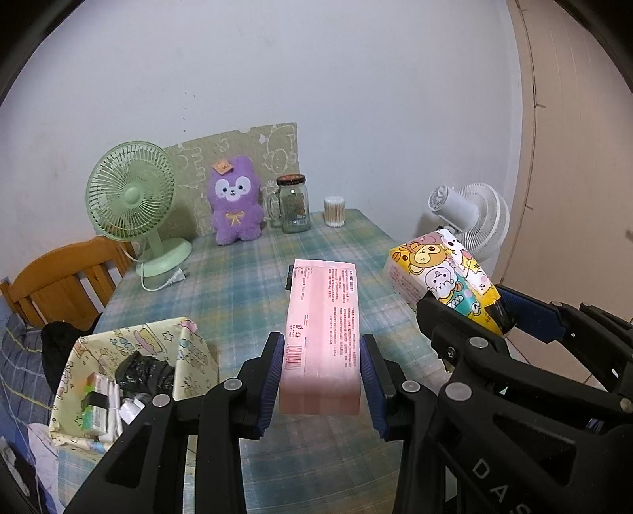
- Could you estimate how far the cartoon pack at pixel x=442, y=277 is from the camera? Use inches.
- 4.3 in
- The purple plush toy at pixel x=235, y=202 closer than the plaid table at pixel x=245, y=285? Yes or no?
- No
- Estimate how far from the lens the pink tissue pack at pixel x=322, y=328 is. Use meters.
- 0.125 m
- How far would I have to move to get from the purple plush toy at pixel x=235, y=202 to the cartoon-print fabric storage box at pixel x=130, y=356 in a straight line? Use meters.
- 0.435 m
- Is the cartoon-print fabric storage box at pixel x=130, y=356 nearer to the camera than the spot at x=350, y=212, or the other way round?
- The cartoon-print fabric storage box at pixel x=130, y=356
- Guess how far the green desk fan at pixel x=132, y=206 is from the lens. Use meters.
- 0.371 m
